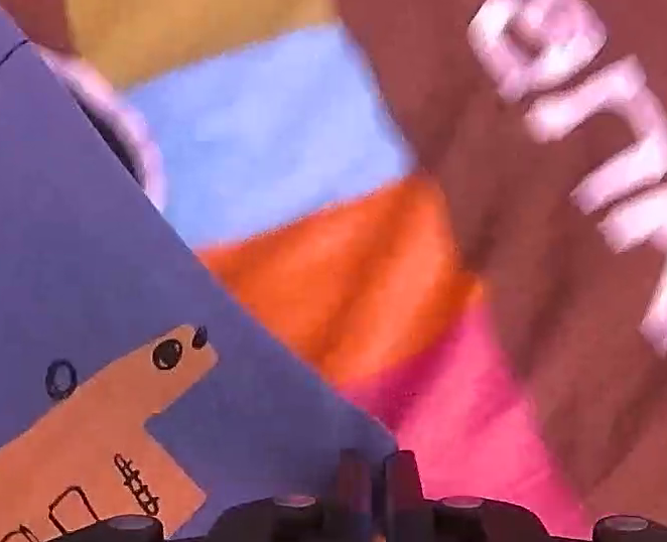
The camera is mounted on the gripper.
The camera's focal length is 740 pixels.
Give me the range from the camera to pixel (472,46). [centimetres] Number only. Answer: 26.2
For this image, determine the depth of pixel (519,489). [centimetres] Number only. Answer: 18.5
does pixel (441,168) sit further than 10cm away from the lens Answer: yes
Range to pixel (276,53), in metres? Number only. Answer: 0.244
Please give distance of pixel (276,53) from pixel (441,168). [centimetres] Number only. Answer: 6.7
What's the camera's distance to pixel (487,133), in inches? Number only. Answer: 9.6
